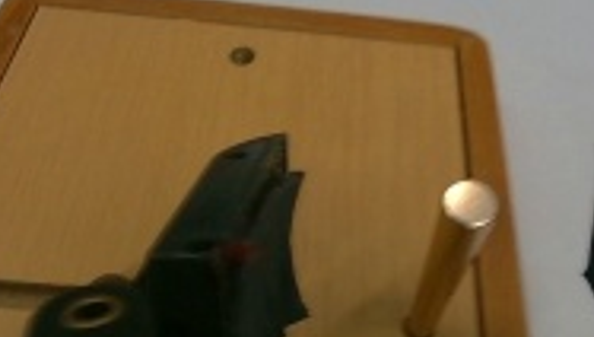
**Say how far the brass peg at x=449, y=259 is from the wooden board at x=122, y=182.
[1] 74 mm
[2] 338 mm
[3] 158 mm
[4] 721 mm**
1

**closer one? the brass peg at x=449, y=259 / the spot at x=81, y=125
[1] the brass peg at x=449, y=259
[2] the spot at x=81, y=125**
1

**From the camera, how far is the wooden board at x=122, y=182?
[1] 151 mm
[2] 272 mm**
1

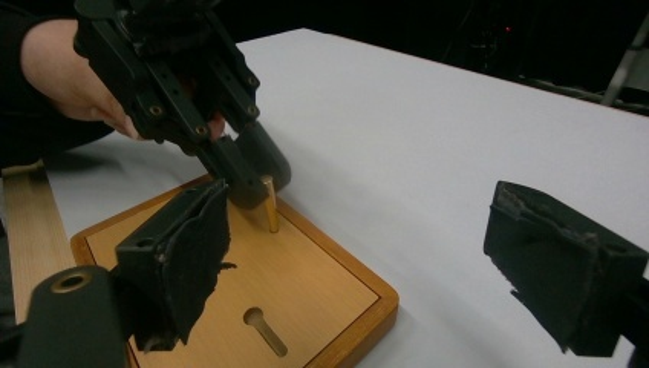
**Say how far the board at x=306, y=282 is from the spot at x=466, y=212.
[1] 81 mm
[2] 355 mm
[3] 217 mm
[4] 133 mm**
4

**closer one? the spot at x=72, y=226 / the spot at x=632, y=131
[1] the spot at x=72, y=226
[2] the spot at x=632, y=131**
1

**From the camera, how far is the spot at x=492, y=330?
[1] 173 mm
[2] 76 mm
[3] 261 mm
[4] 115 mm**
1

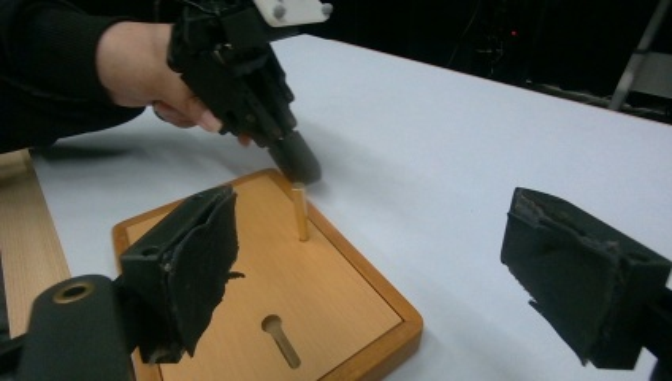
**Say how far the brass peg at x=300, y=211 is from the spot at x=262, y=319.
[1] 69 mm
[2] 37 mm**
1

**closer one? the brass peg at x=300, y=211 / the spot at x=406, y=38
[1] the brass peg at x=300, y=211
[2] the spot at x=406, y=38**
1

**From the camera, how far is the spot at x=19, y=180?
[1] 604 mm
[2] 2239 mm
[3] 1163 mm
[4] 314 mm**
4

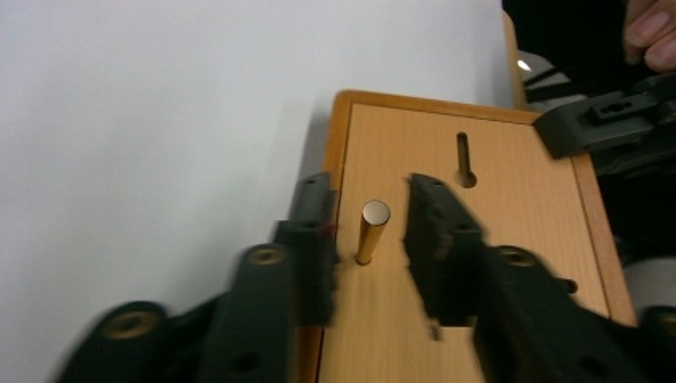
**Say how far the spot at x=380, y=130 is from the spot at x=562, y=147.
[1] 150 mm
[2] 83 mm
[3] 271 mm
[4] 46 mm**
2

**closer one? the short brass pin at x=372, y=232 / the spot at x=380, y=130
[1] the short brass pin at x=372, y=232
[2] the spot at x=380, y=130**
1

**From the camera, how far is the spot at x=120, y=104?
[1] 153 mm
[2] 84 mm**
1

